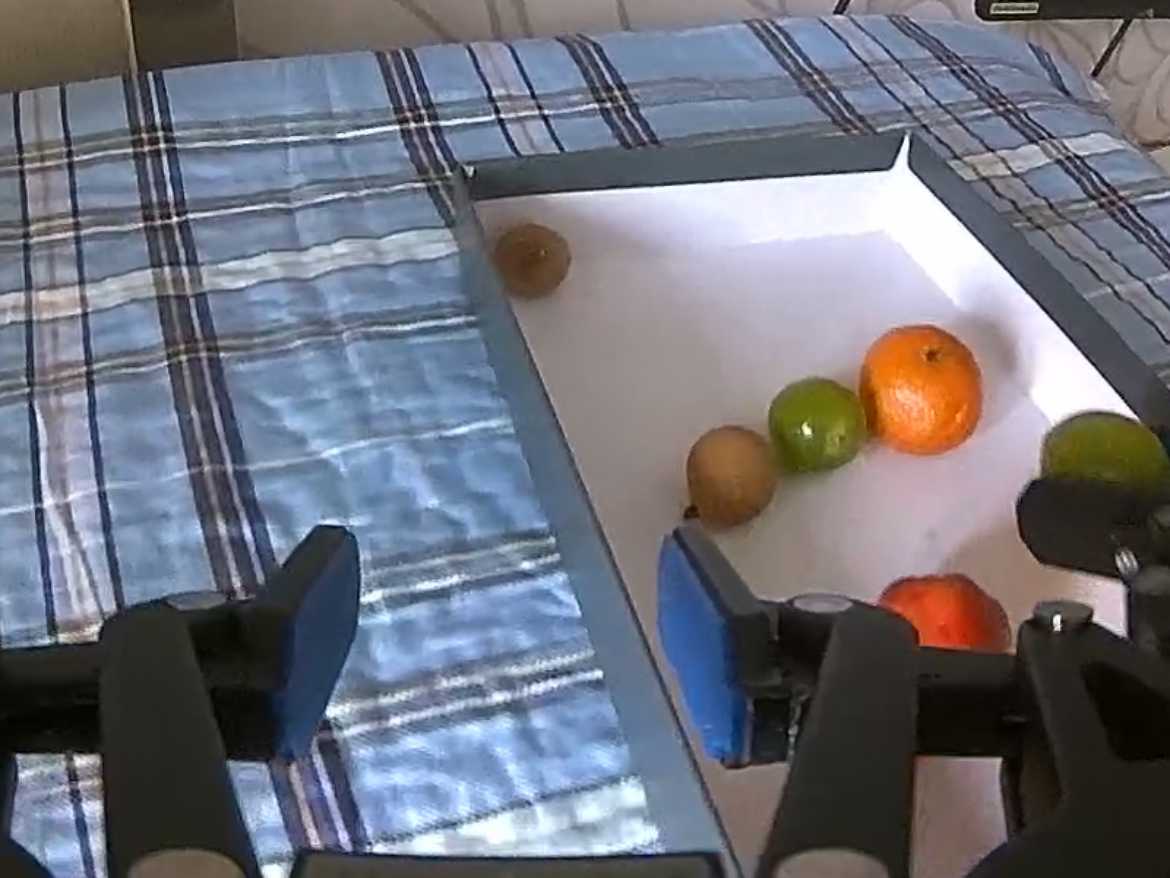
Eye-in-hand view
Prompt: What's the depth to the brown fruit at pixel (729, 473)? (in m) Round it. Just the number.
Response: 0.27

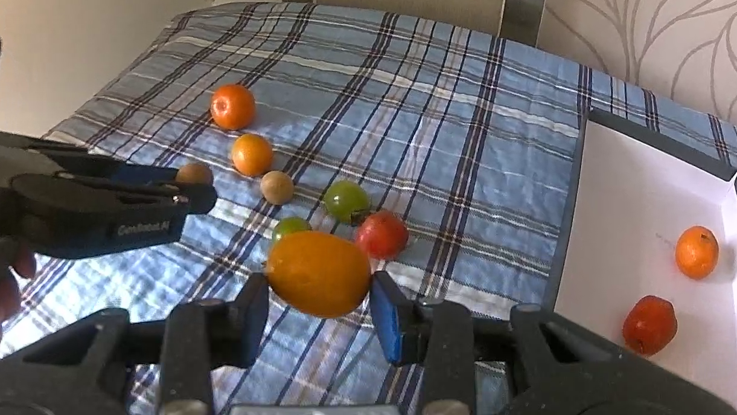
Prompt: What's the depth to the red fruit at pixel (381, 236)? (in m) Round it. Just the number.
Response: 0.26

